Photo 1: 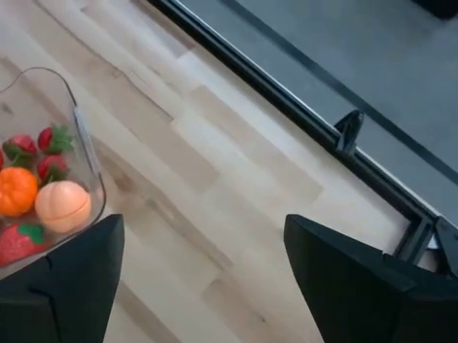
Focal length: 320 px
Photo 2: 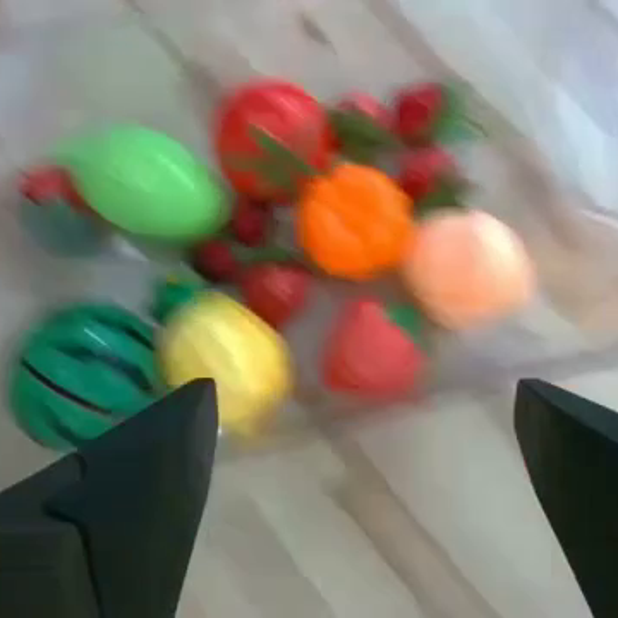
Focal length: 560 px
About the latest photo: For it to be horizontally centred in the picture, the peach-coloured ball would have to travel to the left.
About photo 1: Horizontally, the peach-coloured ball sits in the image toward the left.
